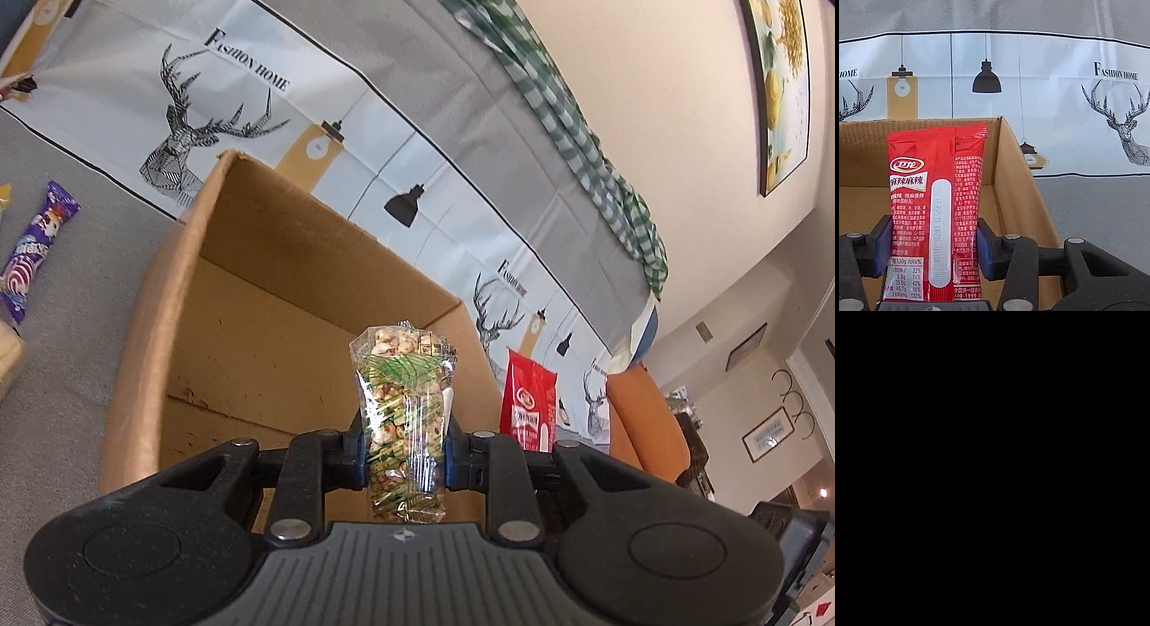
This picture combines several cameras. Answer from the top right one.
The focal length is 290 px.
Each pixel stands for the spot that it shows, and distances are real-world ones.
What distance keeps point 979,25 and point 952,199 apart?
1.595 ft

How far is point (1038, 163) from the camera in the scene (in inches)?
19.84

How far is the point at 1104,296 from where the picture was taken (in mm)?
61

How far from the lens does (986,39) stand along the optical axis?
1.765ft

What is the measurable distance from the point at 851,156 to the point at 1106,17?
588 millimetres

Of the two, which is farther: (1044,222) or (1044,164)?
(1044,164)

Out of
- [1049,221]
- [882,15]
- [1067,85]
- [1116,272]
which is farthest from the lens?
[1067,85]

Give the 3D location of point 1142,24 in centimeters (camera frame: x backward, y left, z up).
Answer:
(-57.5, -37.4, 30.6)

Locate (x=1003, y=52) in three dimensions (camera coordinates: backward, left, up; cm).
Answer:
(-54.9, -2.4, 20.5)

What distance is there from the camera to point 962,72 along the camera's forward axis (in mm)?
549

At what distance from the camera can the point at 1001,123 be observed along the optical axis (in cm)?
34.7

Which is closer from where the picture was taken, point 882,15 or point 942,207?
point 942,207

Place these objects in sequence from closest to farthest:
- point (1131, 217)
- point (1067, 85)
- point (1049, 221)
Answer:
point (1049, 221) → point (1131, 217) → point (1067, 85)

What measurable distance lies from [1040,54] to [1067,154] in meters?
0.21

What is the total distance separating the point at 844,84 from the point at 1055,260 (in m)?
0.54

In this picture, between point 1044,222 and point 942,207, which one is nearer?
point 942,207

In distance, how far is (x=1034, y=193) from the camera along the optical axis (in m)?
0.24

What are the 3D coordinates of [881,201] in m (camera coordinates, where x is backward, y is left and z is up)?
(-0.351, 0.146, -0.061)

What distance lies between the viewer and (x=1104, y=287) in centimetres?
6.5

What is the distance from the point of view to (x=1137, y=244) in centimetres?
34.6

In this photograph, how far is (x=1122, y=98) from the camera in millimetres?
589

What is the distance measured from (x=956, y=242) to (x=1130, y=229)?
33.6 cm

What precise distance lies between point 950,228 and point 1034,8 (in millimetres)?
542
